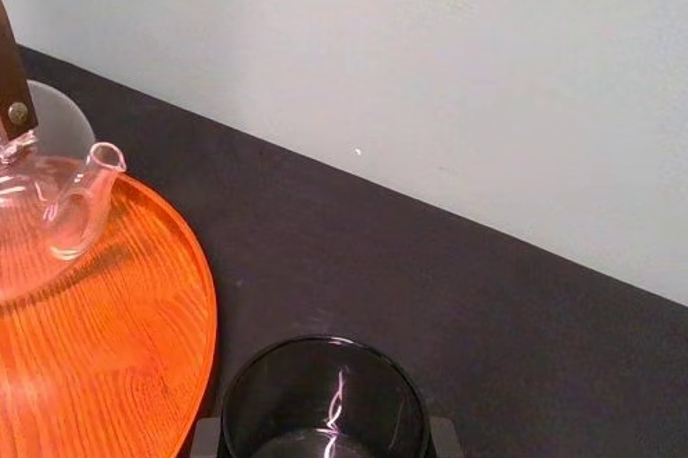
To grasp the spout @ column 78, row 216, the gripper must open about two centimetres.
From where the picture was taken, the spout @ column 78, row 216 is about twenty-six centimetres away.
